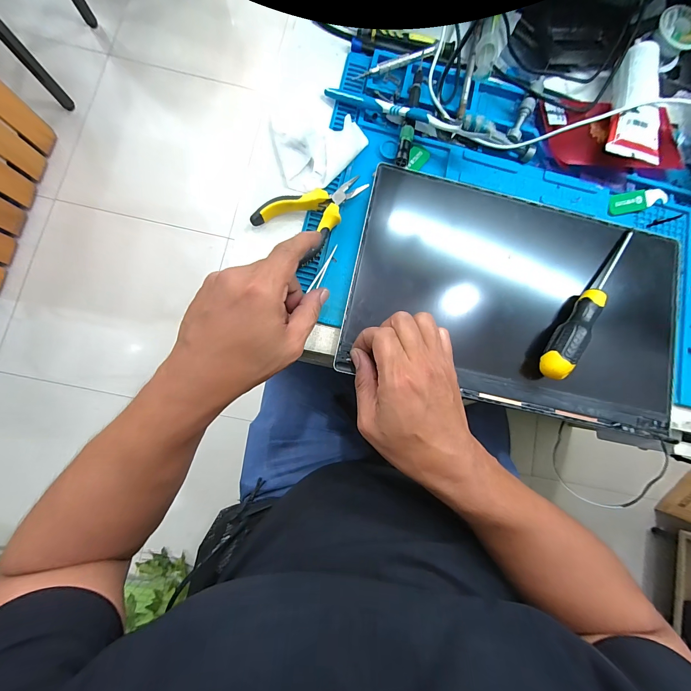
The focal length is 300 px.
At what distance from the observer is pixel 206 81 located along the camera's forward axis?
44.04 inches

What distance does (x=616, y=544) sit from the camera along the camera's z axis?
1075 mm

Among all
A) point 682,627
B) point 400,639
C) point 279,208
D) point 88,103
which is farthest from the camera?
point 88,103

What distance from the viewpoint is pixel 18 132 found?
36.83 inches

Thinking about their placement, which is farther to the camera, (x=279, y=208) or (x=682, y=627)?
(x=682, y=627)

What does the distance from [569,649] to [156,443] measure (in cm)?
31.5

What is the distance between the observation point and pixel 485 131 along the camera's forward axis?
296mm

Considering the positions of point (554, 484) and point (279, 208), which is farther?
point (554, 484)

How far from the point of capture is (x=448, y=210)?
747mm

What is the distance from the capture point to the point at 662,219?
0.354 m

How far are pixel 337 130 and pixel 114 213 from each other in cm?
116.9

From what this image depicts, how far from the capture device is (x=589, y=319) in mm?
295

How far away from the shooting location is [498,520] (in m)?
0.238

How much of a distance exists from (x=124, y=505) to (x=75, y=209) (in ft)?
4.156

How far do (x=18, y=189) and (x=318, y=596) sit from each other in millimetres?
1471

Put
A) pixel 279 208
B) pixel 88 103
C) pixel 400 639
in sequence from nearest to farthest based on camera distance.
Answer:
pixel 400 639
pixel 279 208
pixel 88 103

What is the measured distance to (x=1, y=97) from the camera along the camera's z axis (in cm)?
88.1

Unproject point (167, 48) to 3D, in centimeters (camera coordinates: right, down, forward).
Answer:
(-73.2, -121.9, 122.9)

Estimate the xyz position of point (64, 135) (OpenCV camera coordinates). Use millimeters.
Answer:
(-995, -746, 1060)

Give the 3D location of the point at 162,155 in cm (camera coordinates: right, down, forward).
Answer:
(-71.5, -73.9, 116.5)

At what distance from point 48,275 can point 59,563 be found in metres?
1.193

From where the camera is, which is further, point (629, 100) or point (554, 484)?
point (554, 484)

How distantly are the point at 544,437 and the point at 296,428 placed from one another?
37.91 inches
